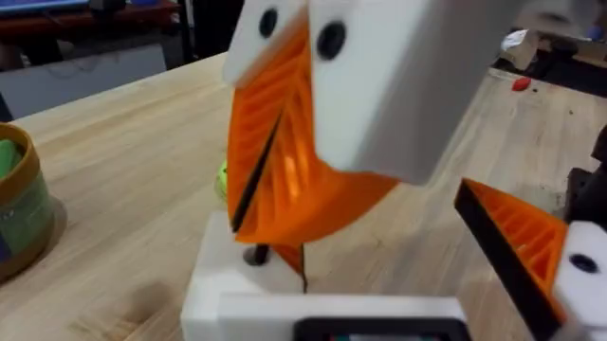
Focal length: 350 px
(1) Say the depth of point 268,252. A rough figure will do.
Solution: Approx. 12 centimeters.
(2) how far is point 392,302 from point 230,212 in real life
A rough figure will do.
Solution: Approx. 8 centimeters.
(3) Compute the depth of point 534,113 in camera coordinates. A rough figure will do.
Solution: Approx. 68 centimeters.
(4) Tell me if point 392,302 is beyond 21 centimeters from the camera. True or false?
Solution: False.
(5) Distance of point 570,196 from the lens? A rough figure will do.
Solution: Approx. 45 centimeters.
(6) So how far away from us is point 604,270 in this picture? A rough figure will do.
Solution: Approx. 9 centimeters.
